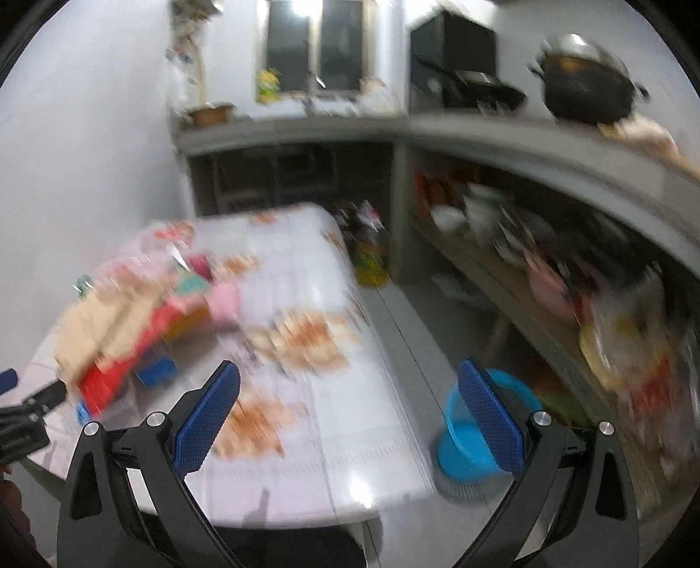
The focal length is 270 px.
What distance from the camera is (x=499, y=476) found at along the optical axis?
507 mm

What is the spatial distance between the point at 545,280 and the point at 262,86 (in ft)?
5.723

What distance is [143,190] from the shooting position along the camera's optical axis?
27.09 inches

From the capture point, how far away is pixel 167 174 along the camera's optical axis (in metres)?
0.868

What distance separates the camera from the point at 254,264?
1.543ft

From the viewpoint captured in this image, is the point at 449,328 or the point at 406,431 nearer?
the point at 406,431

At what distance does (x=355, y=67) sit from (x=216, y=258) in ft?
5.755

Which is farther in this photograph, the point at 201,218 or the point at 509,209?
the point at 201,218

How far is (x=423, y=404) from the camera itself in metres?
0.737

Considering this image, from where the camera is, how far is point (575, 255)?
0.570 metres

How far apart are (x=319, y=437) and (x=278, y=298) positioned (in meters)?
0.223

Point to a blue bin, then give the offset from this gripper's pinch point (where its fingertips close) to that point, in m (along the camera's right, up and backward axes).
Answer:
[473, 441], offset (0.354, -0.394, -0.480)

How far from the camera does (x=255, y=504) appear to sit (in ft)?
0.489

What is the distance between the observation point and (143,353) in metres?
0.199

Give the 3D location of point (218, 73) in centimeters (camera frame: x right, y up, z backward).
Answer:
(-77.7, 130.5, -109.5)

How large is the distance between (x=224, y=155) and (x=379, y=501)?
5.594 feet

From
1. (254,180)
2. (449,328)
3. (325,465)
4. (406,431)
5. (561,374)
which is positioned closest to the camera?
(325,465)

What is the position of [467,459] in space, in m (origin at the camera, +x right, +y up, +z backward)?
(0.250, -0.356, -0.439)
